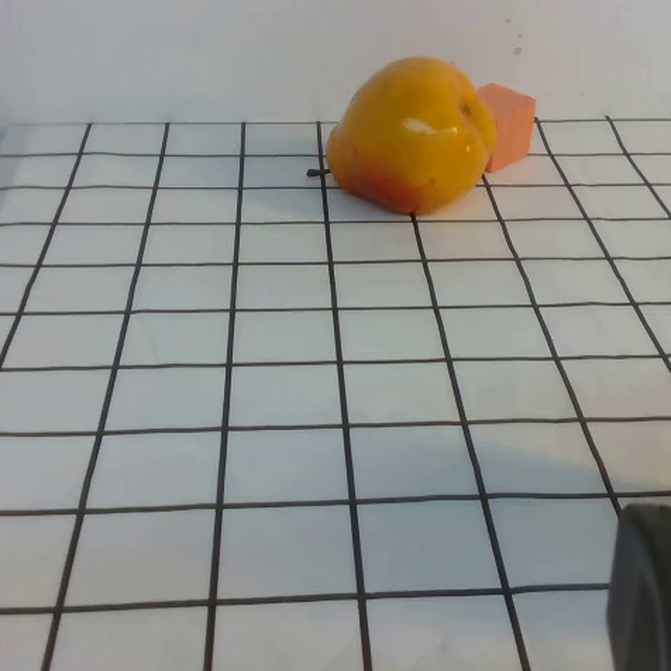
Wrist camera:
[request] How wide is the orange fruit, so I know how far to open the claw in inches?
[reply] 3.2
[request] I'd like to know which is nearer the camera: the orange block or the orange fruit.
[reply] orange fruit
